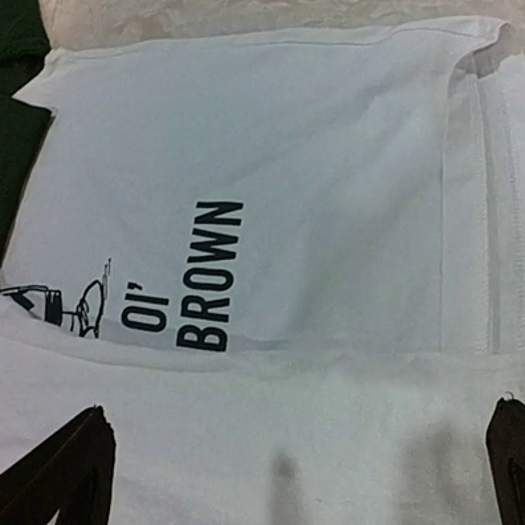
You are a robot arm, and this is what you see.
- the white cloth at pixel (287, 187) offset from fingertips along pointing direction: 18.6 centimetres.
